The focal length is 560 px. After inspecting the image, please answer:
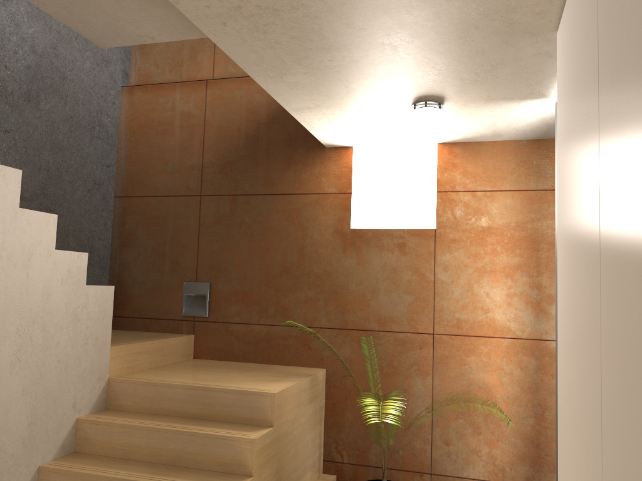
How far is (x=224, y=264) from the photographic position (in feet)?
13.9

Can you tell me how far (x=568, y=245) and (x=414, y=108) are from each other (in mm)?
1495

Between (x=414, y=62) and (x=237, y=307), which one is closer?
(x=414, y=62)

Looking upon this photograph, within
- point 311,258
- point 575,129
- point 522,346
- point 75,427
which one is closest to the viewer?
point 575,129

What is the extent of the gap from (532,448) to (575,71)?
8.66 feet

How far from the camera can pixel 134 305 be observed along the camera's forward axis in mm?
4417

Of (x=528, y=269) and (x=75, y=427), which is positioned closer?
(x=75, y=427)

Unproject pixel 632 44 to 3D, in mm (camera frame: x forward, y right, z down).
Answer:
(1047, 587, -369)

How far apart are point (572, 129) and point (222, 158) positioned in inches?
119

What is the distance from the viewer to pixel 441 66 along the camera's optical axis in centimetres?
255

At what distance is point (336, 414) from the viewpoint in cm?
389

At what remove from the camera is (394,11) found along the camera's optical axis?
2061 mm

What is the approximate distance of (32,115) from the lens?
12.2 feet

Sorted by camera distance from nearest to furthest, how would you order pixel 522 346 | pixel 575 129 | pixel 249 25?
pixel 575 129, pixel 249 25, pixel 522 346

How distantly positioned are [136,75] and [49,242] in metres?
2.39

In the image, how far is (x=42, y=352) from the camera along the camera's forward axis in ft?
9.14

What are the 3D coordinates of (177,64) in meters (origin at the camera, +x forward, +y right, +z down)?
(4.62, -1.19, -1.47)

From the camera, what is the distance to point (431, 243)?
3.81m

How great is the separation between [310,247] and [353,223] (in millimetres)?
360

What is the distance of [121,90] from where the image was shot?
4639 mm

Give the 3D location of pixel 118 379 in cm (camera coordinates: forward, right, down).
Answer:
(325, -118, 81)

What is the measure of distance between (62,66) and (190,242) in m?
1.55
